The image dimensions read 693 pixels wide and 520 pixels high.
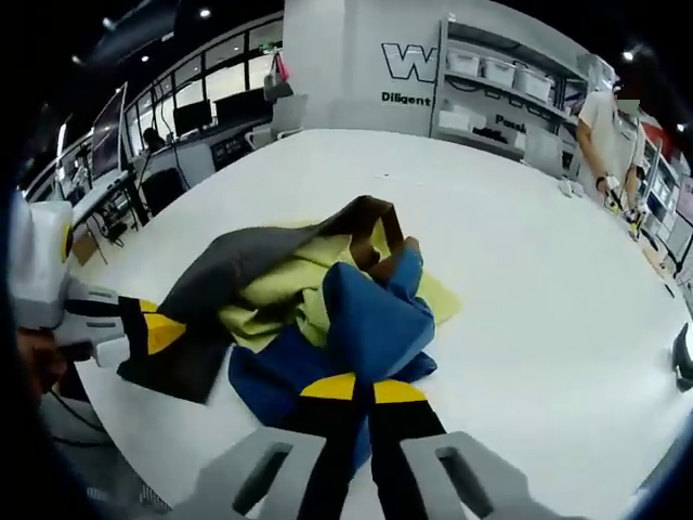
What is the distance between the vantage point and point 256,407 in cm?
12.6

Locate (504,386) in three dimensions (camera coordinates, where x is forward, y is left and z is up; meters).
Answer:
(0.149, -0.123, -0.098)

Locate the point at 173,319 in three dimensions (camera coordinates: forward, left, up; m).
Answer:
(0.143, 0.157, -0.040)

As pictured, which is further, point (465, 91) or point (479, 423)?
point (465, 91)

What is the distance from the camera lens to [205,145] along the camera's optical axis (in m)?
1.41

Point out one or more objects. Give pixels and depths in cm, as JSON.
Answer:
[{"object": "flat pale yellow sheet", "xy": [439, 298], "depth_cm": 21.3}, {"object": "grey cloth", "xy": [232, 272], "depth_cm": 15.9}]

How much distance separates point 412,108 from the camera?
34.27 inches

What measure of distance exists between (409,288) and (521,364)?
0.14 metres

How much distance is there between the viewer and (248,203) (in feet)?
1.18

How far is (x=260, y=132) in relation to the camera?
1.77m

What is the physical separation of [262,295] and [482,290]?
0.720 ft

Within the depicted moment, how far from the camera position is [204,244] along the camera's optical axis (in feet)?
0.90

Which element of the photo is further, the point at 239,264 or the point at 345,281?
the point at 239,264

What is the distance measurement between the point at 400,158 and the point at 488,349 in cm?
53.1

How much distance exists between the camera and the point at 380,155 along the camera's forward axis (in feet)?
1.85

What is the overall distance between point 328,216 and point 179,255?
0.774 ft

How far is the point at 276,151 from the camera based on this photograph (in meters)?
0.63

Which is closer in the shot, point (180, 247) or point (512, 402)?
point (512, 402)
